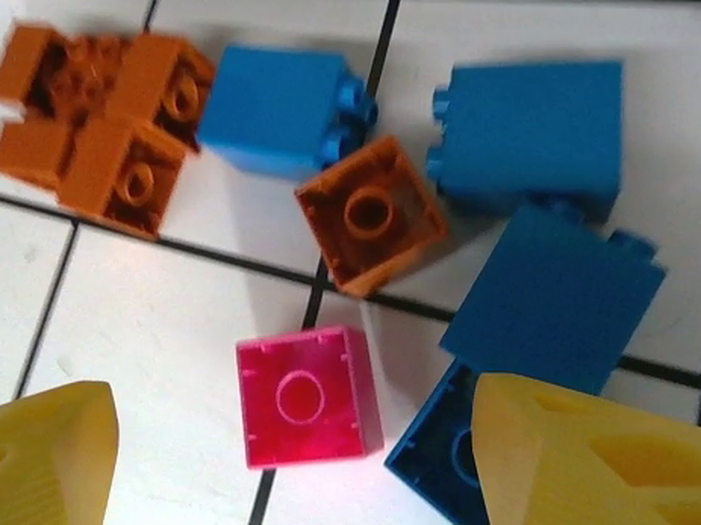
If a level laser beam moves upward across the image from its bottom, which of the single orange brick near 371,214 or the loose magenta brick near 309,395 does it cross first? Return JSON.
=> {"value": "the loose magenta brick"}
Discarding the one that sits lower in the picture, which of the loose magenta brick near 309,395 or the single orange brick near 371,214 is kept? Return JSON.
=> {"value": "the single orange brick"}
